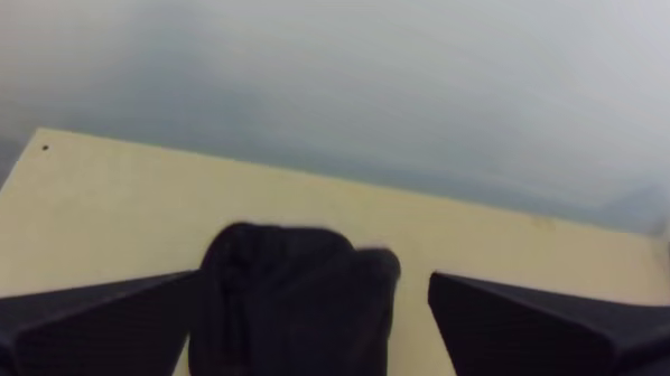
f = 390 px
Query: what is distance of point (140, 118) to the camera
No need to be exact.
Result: 46 cm
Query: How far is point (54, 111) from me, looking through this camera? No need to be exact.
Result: 44 cm
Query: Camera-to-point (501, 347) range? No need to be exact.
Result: 7 cm
